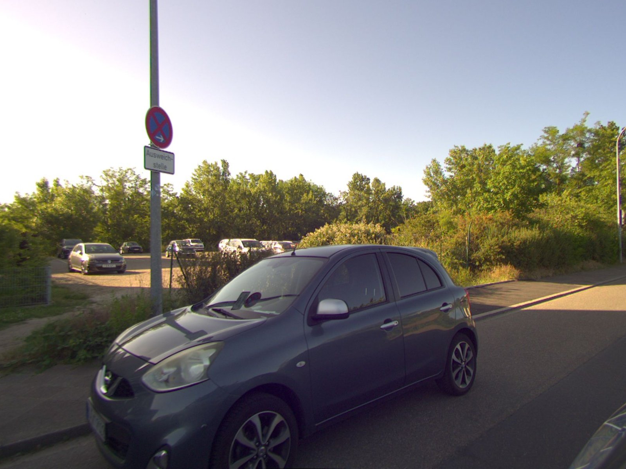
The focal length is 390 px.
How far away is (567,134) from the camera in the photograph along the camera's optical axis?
119 ft

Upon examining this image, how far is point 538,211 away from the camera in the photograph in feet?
71.8

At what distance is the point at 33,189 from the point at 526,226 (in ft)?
165

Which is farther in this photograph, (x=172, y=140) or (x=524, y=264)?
(x=524, y=264)

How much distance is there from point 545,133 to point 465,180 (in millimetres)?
9792

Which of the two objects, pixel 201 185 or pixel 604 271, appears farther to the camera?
pixel 201 185

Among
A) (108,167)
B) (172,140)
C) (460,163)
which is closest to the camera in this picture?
(172,140)

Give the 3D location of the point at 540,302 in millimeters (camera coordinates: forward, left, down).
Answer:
(9943, -5719, 1649)

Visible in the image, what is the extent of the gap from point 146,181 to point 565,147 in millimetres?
61691

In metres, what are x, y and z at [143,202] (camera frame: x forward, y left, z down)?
(66.64, 29.48, -5.40)

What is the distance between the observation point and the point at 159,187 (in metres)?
71.5

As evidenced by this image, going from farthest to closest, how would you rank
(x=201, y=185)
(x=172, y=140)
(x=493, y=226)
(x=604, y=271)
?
(x=201, y=185) > (x=604, y=271) > (x=493, y=226) > (x=172, y=140)

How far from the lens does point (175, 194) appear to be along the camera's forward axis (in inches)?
2867

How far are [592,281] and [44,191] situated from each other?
52106 mm

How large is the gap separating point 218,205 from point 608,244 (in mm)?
61650

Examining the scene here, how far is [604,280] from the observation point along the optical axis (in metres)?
14.6

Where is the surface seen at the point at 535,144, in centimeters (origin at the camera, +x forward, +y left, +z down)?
(4184, -2364, -923)

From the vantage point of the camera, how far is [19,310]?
8.14 m

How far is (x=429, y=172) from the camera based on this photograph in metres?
36.1

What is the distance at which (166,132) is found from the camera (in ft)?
18.6

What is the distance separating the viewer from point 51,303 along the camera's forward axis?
8.96 metres

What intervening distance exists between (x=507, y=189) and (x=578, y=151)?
24146 mm

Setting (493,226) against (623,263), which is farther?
(623,263)
